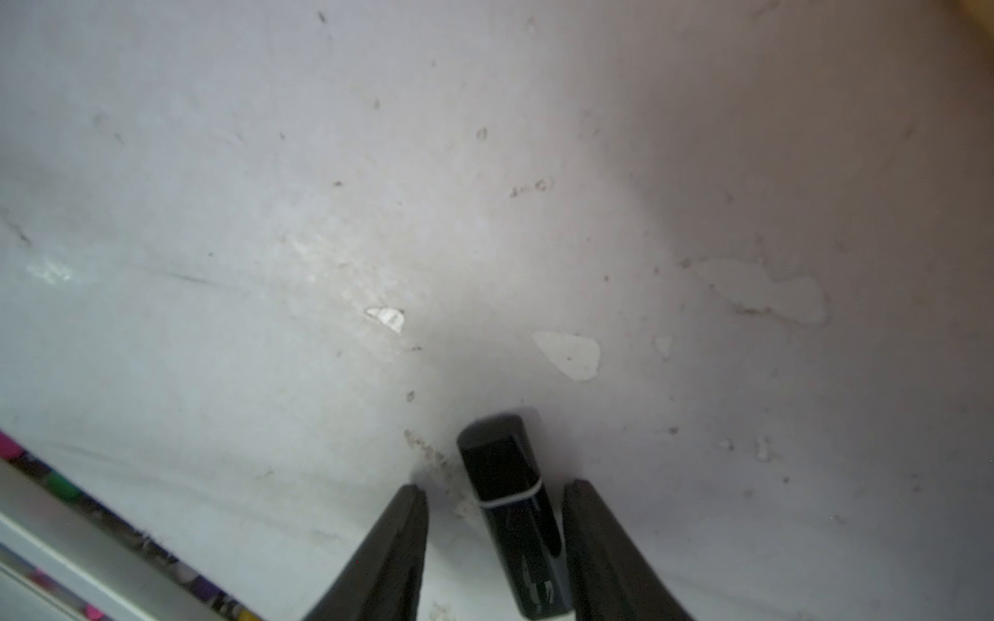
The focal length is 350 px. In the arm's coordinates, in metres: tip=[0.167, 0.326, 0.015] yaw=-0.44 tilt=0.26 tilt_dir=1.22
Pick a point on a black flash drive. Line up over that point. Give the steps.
Black flash drive: at (514, 511)
Where the gripper would land: (493, 503)
Error right in the image ≈ 0.005 m
Error up in the image ≈ 0.005 m (measured parallel to the ground, though from here the point appears below the landing spot)
Image right, in the arm's axes = (cos(yaw), sin(yaw)) = (cos(-0.44), sin(-0.44)) = (0.905, -0.426)
Image up, in the arm's axes = (-sin(yaw), cos(yaw)) = (0.426, 0.905)
Move = error right × image right + error up × image up = 0.005 × (0.905, -0.426) + 0.005 × (0.426, 0.905) = (0.007, 0.002) m
Target = tip + move = (0.167, 0.326) + (0.007, 0.002) = (0.174, 0.328) m
Length of the move = √(0.007² + 0.002²) = 0.007 m
Lined up before the move (within 0.02 m)? 0.007 < 0.02, so yes
